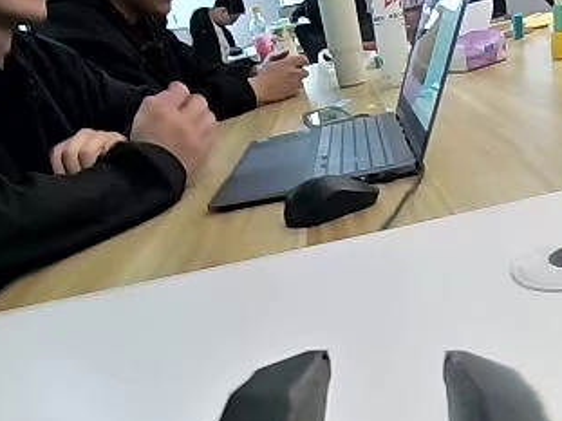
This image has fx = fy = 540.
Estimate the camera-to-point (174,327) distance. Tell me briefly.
14.8 inches from the camera.

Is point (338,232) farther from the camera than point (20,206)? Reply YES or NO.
NO

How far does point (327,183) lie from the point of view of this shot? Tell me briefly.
Somewhere near 20.2 inches.

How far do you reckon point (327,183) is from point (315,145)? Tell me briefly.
About 9.8 inches apart.

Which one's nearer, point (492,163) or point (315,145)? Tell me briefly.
Point (492,163) is nearer the lens.

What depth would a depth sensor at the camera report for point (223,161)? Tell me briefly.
About 33.1 inches.

